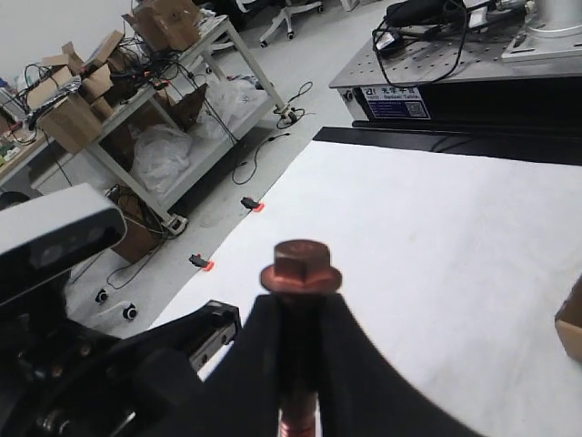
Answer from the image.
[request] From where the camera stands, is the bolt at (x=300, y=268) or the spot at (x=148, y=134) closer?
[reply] the bolt at (x=300, y=268)
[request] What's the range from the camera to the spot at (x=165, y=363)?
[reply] 15.8 centimetres
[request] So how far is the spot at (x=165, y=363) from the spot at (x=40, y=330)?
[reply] 4.7 centimetres
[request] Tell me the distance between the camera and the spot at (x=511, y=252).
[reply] 44.9 centimetres
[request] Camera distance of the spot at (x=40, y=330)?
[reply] 16.2 centimetres
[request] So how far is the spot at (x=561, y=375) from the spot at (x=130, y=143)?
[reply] 291.8 centimetres
